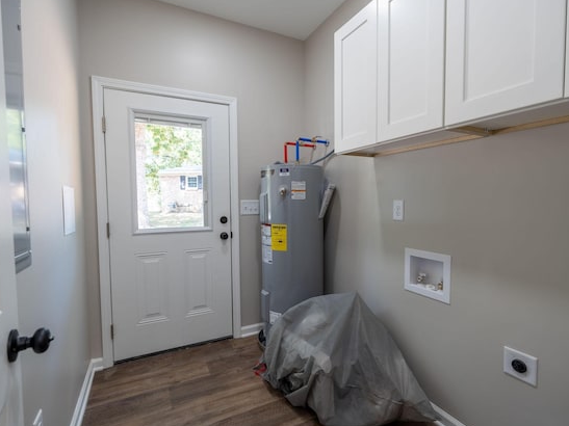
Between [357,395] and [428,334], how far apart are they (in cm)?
51

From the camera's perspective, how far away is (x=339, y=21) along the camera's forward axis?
2236mm

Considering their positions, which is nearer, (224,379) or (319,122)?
(224,379)

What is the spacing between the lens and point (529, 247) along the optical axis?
1175mm

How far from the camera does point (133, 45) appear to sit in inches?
85.0

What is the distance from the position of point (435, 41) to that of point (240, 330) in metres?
2.44

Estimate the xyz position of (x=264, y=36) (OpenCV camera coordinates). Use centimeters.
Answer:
(-17, -156, 257)

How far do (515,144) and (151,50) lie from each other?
2400mm

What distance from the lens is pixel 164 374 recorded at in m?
2.06

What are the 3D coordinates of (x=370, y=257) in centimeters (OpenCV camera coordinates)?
(60, 31, 200)

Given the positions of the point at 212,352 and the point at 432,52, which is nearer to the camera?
the point at 432,52

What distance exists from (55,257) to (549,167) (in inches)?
82.6

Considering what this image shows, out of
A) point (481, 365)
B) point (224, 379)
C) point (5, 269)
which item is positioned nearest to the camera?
point (5, 269)

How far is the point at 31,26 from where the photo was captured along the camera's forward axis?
1.14 m

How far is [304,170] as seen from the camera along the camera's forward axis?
2.22 metres

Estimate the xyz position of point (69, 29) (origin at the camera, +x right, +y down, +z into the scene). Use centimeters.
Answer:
(-125, -107, 174)

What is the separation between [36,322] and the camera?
1.06m

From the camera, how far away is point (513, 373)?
1.23 metres

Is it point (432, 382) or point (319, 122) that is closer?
point (432, 382)

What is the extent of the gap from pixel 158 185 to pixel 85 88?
0.79m

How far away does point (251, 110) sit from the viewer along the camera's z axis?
2.55 meters

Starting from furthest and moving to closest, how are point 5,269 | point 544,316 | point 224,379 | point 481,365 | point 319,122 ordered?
point 319,122 > point 224,379 > point 481,365 > point 544,316 > point 5,269

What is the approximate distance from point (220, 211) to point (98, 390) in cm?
144
